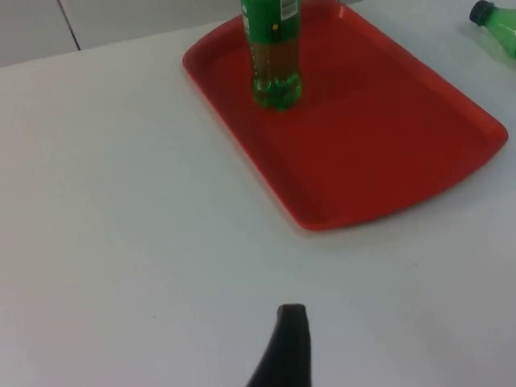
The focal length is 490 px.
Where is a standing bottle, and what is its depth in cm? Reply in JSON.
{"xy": [273, 56], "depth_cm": 53.2}
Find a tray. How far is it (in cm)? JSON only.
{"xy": [387, 162], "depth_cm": 52.8}
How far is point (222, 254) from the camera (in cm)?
47.0
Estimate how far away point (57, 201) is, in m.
0.526
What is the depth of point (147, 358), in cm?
41.1
